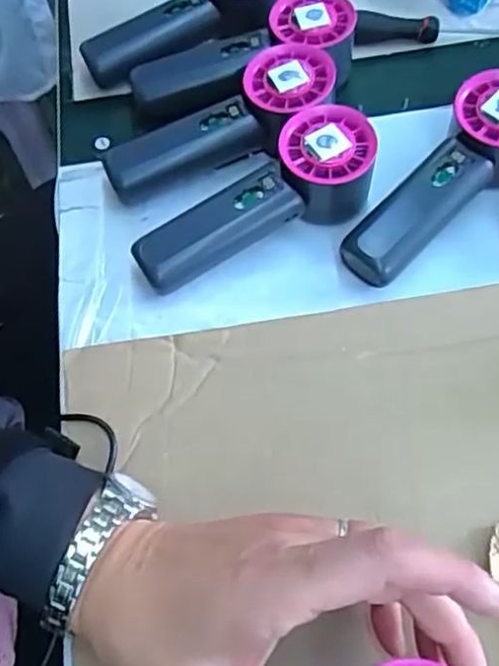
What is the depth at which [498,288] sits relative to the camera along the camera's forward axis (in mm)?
391

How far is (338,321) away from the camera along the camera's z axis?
1.274 ft

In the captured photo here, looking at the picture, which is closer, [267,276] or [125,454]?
[125,454]

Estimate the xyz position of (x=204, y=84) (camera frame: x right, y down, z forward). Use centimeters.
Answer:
(-3.1, -16.9, 44.1)

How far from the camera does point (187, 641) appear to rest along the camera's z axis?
261mm

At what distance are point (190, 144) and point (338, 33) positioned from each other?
124 mm

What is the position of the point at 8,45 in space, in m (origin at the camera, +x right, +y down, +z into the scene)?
(-0.291, -0.346, 0.769)

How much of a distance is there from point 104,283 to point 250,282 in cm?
9.0

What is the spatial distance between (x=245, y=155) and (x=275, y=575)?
271 millimetres

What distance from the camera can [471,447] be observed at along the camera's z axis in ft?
1.177

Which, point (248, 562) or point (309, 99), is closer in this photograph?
point (248, 562)

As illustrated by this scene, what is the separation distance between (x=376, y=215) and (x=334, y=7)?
16.0 centimetres

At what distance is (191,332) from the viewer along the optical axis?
1.267 feet

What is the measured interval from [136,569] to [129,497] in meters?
0.039

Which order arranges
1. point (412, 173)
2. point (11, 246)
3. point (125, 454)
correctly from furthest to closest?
point (11, 246)
point (412, 173)
point (125, 454)

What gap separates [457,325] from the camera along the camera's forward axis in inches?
15.25

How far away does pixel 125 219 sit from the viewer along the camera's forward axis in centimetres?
42.7

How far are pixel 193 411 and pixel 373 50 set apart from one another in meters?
0.309

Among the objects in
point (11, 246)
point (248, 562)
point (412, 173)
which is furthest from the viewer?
point (11, 246)

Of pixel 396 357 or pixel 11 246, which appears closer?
pixel 396 357

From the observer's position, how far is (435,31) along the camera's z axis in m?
0.485

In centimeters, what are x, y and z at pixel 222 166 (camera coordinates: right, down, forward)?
(-1.8, -11.1, 43.6)

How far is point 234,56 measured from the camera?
442 millimetres
